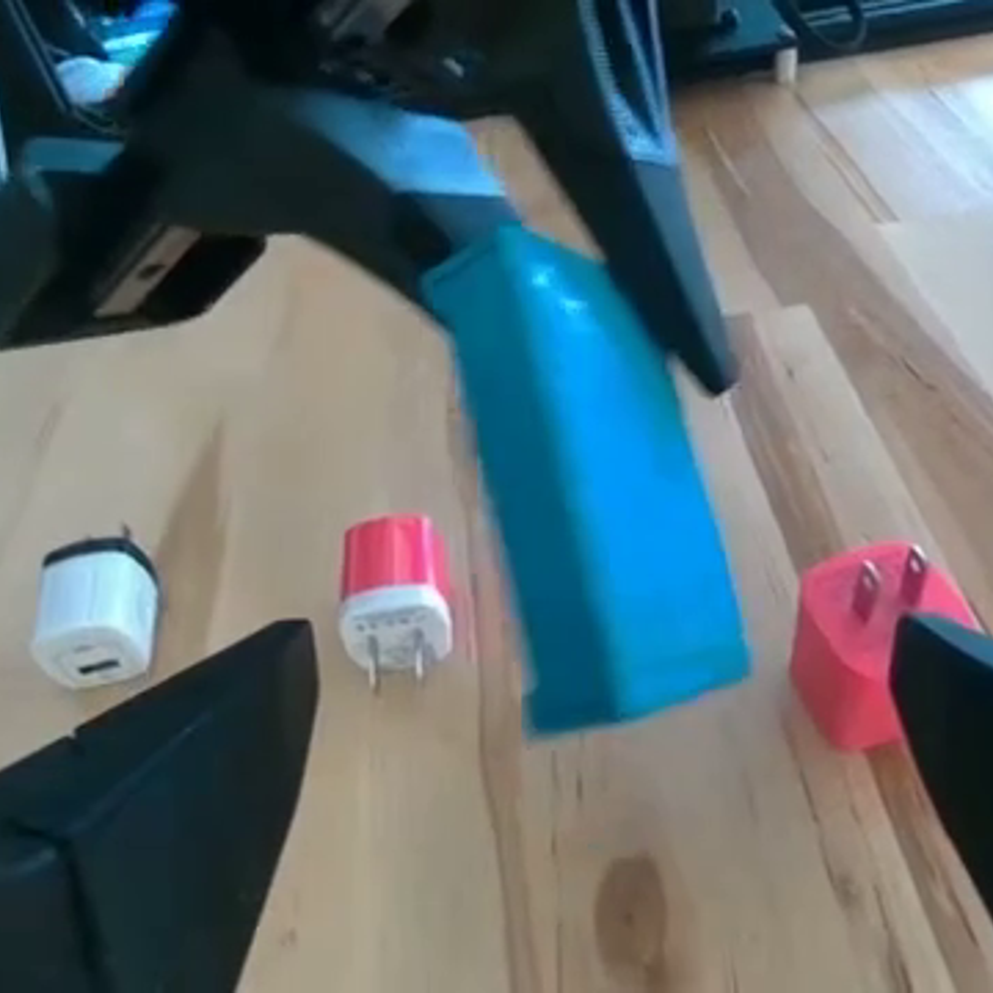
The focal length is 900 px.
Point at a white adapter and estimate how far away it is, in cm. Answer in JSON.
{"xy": [92, 608], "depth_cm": 25.6}
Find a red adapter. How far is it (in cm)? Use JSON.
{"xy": [390, 597], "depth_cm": 24.3}
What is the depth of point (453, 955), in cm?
20.7
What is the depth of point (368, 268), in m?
0.142
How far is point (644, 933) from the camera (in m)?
0.205
